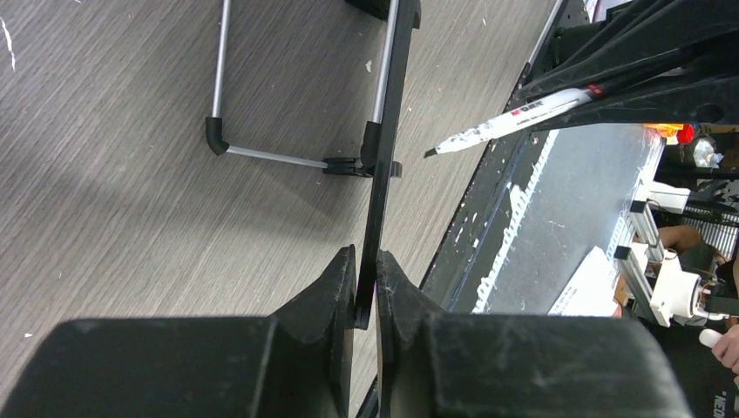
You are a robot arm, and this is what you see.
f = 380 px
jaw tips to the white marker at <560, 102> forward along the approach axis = 2.8 in
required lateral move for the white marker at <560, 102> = right
